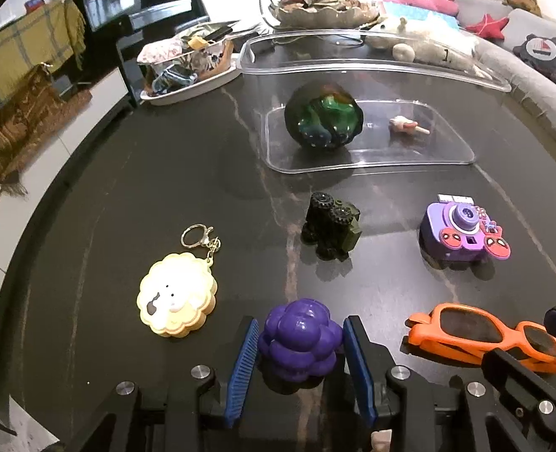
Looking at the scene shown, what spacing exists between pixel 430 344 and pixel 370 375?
0.065 meters

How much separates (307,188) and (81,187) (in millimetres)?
306

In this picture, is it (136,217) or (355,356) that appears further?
(136,217)

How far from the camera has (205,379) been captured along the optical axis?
69 millimetres

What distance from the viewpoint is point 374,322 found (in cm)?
13.2

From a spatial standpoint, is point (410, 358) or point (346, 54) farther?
point (346, 54)

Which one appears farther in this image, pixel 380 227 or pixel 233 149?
pixel 233 149

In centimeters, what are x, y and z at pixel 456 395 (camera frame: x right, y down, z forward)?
(5.7, 5.3, 5.5)

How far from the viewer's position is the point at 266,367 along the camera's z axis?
126 millimetres

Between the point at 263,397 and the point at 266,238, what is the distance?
103 mm

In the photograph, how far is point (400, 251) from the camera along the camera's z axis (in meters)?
0.158

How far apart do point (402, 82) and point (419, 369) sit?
182mm

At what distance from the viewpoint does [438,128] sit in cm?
17.5

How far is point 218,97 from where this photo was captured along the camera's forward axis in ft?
1.170

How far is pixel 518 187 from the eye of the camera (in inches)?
7.13

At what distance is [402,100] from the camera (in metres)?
0.158

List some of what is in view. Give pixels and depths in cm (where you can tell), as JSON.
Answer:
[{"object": "dark green toy truck", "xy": [333, 231], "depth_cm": 15.3}, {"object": "purple grape toy", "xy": [299, 344], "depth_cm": 9.3}, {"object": "small pink toy", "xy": [406, 125], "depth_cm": 17.6}, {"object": "clear plastic bin", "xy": [366, 102]}, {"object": "dark green ball", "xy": [324, 120], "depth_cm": 18.6}, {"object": "sheep keychain", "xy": [177, 295], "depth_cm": 14.6}]

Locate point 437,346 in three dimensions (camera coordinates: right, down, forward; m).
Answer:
(0.083, 0.062, 0.107)
